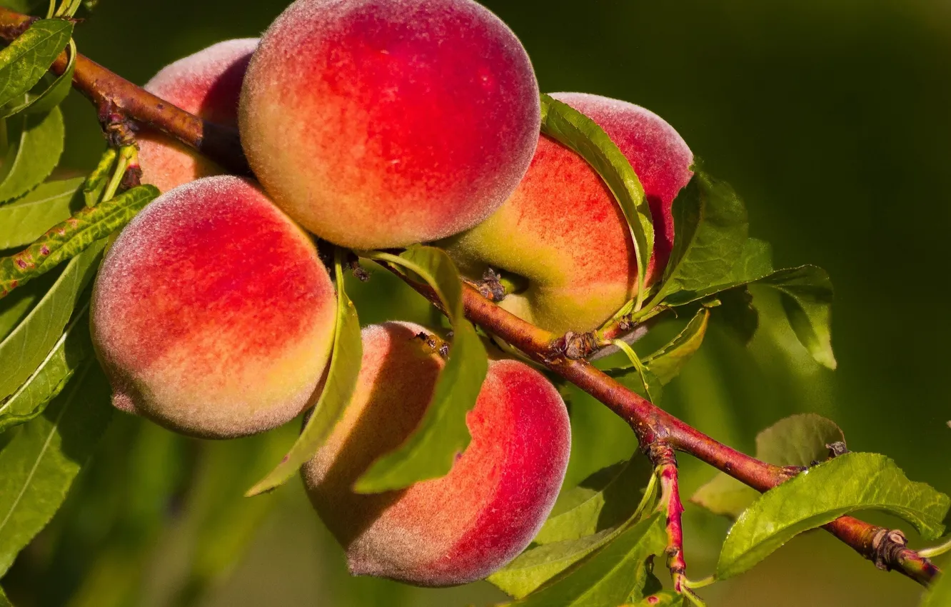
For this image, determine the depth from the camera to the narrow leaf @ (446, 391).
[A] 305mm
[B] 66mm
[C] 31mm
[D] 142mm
[A]
